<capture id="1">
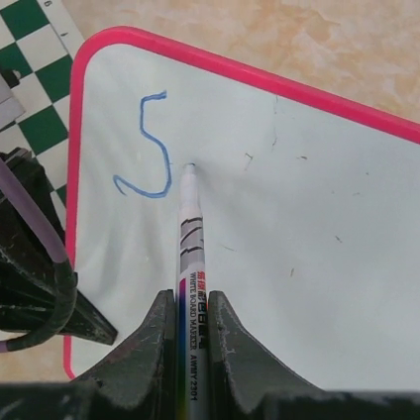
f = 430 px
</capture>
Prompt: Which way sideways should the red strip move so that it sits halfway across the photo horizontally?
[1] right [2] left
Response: [1] right

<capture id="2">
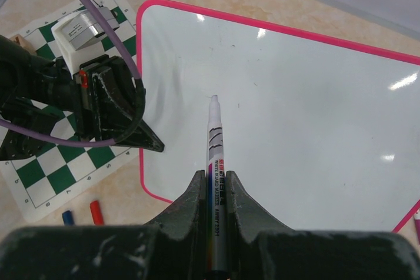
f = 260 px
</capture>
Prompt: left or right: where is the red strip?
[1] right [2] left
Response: [1] right

